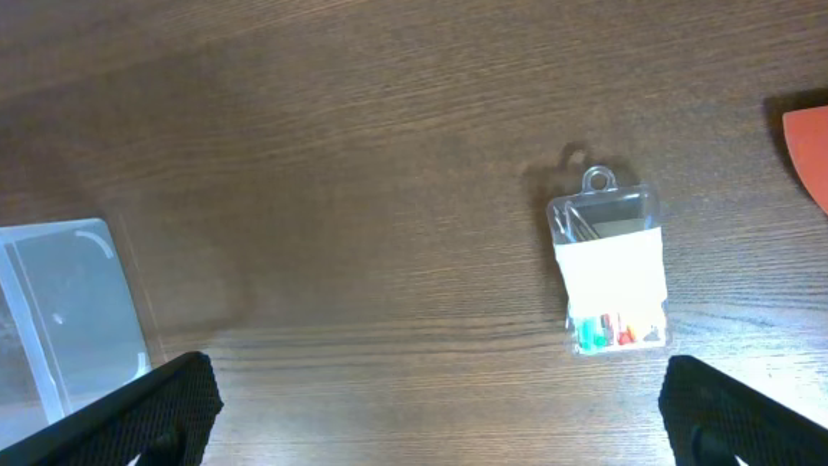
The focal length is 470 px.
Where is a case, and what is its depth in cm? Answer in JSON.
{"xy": [613, 273], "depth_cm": 29.8}
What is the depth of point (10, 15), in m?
0.397
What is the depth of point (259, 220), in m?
0.379
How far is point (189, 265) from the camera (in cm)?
39.7
